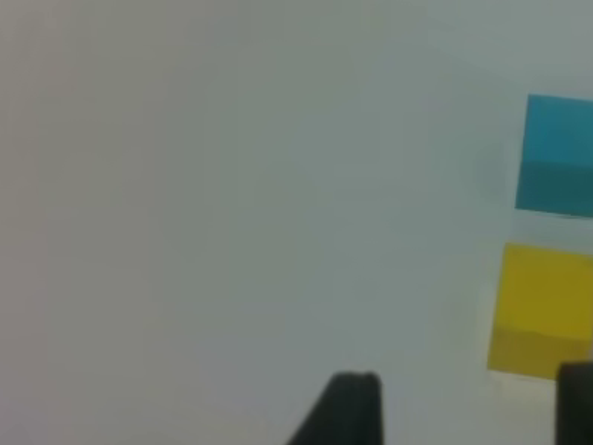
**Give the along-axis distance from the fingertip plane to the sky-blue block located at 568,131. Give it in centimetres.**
29.8 centimetres

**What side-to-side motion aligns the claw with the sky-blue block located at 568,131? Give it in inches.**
Right: 2.5 inches

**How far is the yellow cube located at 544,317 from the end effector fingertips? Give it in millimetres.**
246 millimetres

